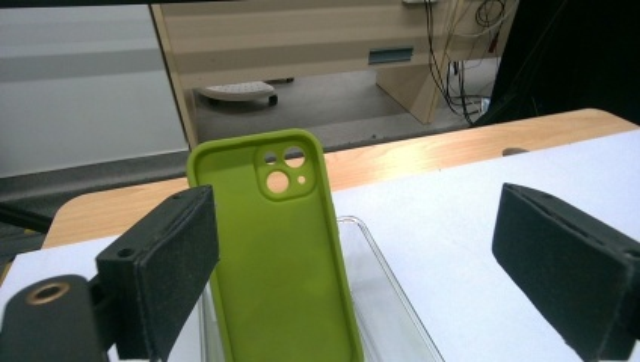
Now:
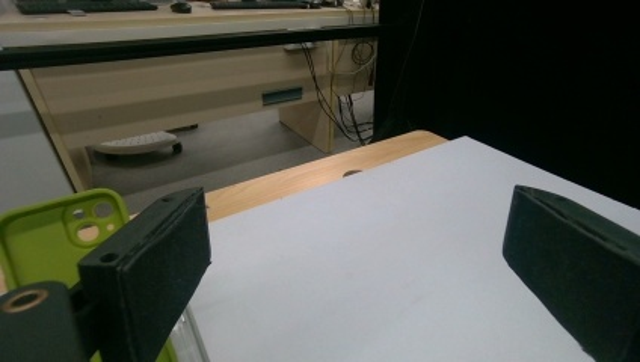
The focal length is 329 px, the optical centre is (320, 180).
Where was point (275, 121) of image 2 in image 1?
[371, 83]
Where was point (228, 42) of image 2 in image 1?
out of view
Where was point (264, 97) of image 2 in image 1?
[371, 55]
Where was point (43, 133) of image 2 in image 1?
[164, 71]
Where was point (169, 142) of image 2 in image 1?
[267, 93]
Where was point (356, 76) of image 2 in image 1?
[477, 40]
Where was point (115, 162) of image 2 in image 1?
[216, 107]
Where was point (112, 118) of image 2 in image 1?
[223, 62]
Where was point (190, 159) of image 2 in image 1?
[285, 112]
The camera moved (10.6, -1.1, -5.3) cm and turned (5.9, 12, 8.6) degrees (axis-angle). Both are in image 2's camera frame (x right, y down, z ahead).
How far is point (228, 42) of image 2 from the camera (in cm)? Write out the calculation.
In image 1: out of view, so can't triangulate
Depth ≈ 100.0 cm
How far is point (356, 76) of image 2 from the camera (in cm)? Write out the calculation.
In image 1: (477, 40)
Lens distortion: small
Without the rotation = (477, 40) rotated by (-5.9, -12, -8.6) degrees = (378, 71)
Disparity in x = 378 - 356 = 22 px
Pixels from centre = 378 - 320 = 58 px
Depth = (focal length × move right - pixels from centre × move ahead) / disparity = (329 × 10.6 - 58 × (-5.3)) / 22 = (3487.4 - (-307.4)) / 22 = 3794.8 / 22 = 172.5 cm
